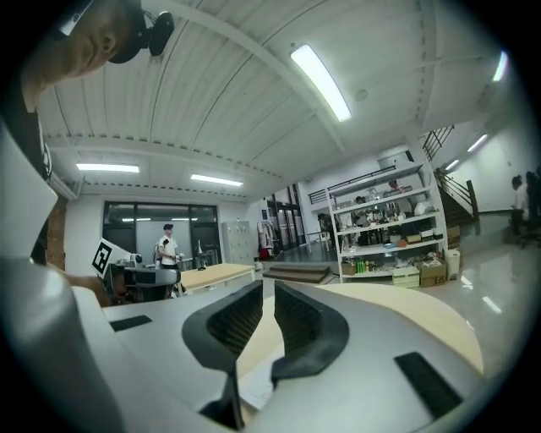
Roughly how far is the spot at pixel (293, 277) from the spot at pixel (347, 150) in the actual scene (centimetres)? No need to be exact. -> Approximately 332 centimetres.
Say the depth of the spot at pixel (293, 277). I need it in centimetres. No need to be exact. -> Approximately 289 centimetres.
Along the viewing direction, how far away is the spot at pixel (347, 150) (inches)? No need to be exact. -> Approximately 99 inches.
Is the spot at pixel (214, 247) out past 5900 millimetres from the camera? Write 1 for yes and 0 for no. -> 0
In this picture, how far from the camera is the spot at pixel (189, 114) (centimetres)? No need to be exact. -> Approximately 131 centimetres.
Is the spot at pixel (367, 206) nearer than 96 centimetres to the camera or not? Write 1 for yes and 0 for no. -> 0
